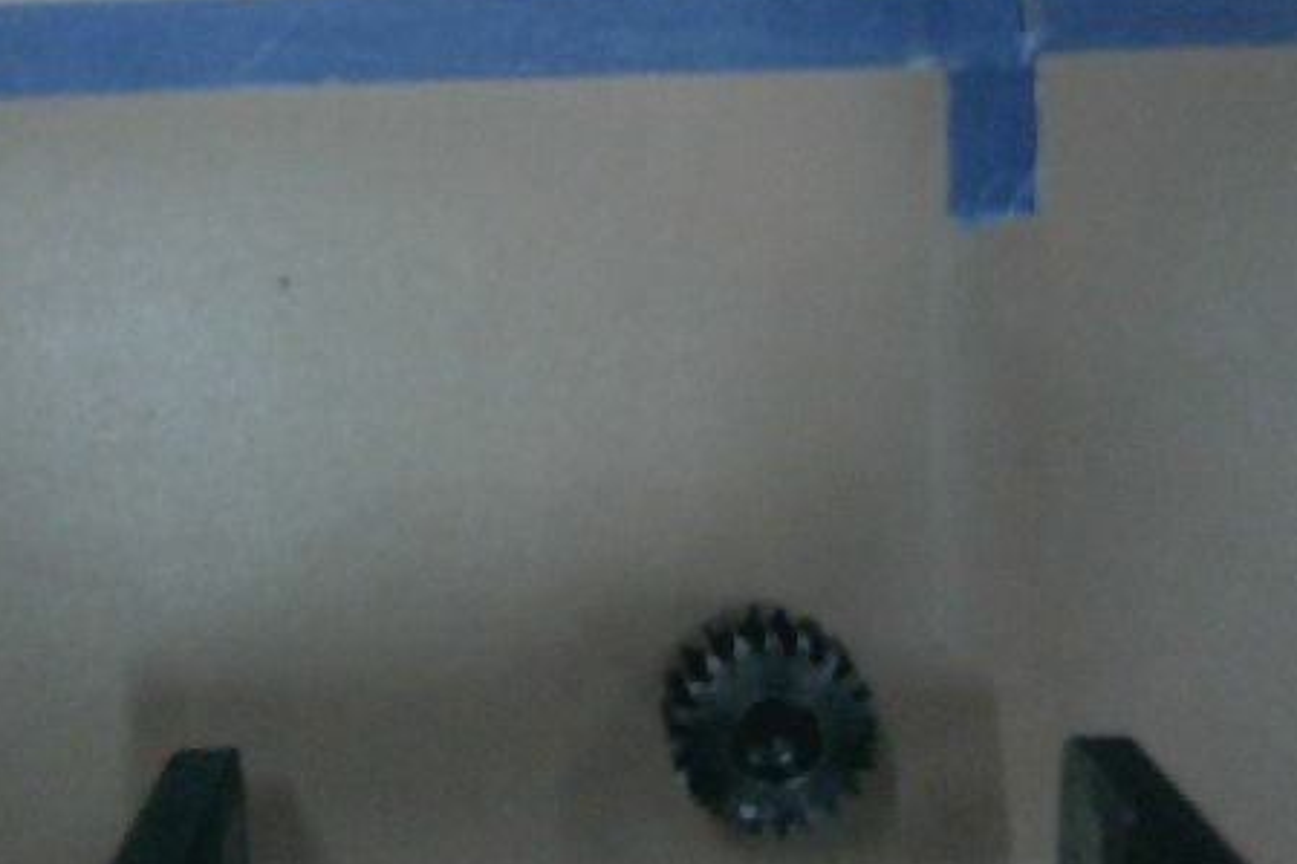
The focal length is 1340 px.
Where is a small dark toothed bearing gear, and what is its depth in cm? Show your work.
Position in the image: (772, 726)
Edge pixels: (745, 612), (795, 831)
Size in the image = √((795 - 745)² + (831 - 612)²) = 225 px
True size ≈ 2.3 cm
Depth = focal length × true size / size in the image = 1340 × 2.3 / 225 = 13.7 cm
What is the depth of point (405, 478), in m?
0.146
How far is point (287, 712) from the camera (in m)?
0.148
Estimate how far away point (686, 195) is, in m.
0.145
